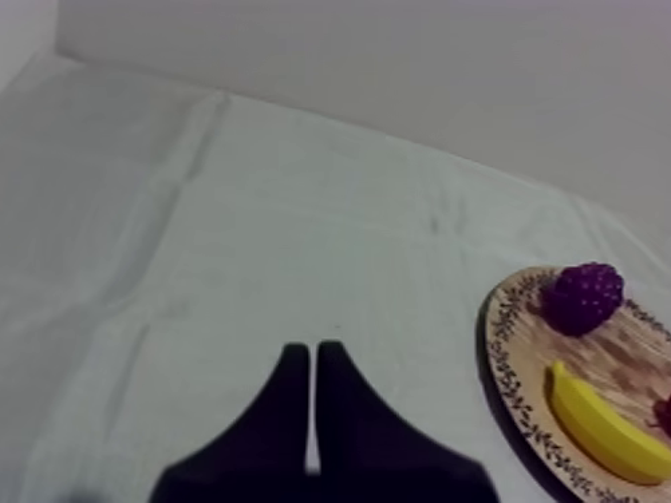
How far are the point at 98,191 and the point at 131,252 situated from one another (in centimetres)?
8.4

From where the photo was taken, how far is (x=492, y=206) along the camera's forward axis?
24.73 inches

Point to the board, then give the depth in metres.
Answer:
(520,401), 0.377 metres

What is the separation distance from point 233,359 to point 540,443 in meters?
0.234

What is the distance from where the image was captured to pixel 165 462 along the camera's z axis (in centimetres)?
26.7

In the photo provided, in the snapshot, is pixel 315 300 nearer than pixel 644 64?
Yes

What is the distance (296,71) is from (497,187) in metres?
0.307

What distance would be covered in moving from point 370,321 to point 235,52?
40.9cm

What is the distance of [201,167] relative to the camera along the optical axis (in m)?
0.501

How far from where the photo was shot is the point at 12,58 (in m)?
0.511

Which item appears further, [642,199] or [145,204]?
[642,199]

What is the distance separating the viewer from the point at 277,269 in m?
0.423

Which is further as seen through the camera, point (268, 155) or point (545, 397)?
point (268, 155)

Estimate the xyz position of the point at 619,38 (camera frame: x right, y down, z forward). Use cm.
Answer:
(40.3, -29.7, 60.3)

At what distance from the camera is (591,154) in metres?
0.713

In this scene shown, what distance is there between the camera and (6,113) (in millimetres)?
475

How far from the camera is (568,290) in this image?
0.468m

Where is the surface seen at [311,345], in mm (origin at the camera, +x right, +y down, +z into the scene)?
(-17, 68, 370)
